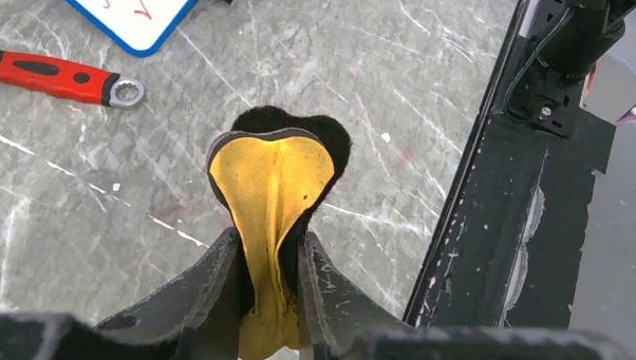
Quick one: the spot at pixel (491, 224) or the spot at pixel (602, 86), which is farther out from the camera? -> My answer is the spot at pixel (602, 86).
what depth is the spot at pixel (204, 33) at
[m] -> Roughly 0.454 m.
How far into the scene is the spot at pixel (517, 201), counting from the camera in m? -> It's roughly 0.425 m from the lens.
